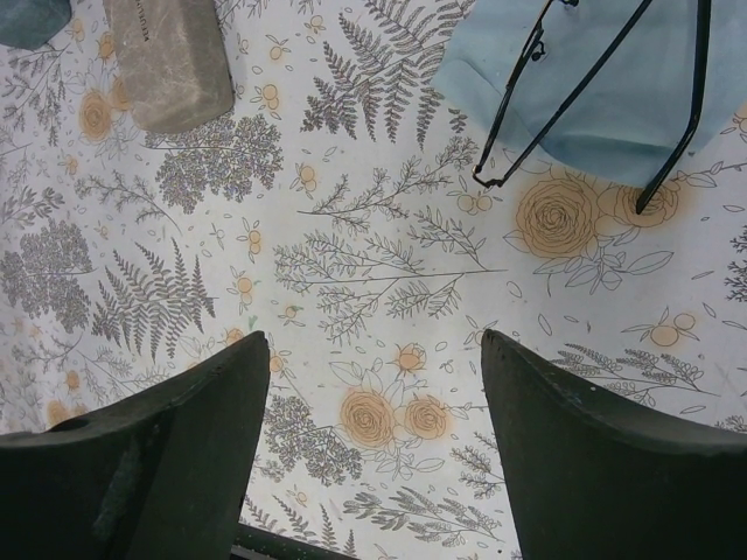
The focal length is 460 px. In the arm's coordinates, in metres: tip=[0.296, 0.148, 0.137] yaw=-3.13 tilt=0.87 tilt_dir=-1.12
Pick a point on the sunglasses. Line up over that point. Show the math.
Sunglasses: pixel (565, 103)
Going straight down, the gripper lands at: (474, 297)
Gap right in the picture ≈ 0.047 m
Gap up in the picture ≈ 0.095 m
Picture right, in the arm's axes = (cos(yaw), sin(yaw)) = (cos(-3.13), sin(-3.13)) = (-1.000, -0.012)
Picture up, in the arm's axes = (-sin(yaw), cos(yaw)) = (0.012, -1.000)
Move = gap right × picture right + gap up × picture up = 0.047 × (-1.000, -0.012) + 0.095 × (0.012, -1.000) = (-0.046, -0.096) m
Goal = tip + move = (0.296, 0.148) + (-0.046, -0.096) = (0.250, 0.052) m
Length of the move = √((-0.046)² + (-0.096)²) = 0.106 m
Lined up already (within 0.02 m)? 0.106 ≥ 0.02, so no
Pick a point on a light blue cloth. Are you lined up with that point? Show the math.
Light blue cloth: pixel (619, 83)
Going straight down, the gripper lands at: (474, 297)
Gap right in the picture ≈ 0.069 m
Gap up in the picture ≈ 0.105 m
Picture right, in the arm's axes = (cos(yaw), sin(yaw)) = (cos(-3.13), sin(-3.13)) = (-1.000, -0.012)
Picture up, in the arm's axes = (-sin(yaw), cos(yaw)) = (0.012, -1.000)
Move = gap right × picture right + gap up × picture up = 0.069 × (-1.000, -0.012) + 0.105 × (0.012, -1.000) = (-0.068, -0.106) m
Goal = tip + move = (0.296, 0.148) + (-0.068, -0.106) = (0.228, 0.042) m
Length of the move = √((-0.068)² + (-0.106)²) = 0.126 m
Lined up (within 0.02 m)? 0.126 ≥ 0.02, so no
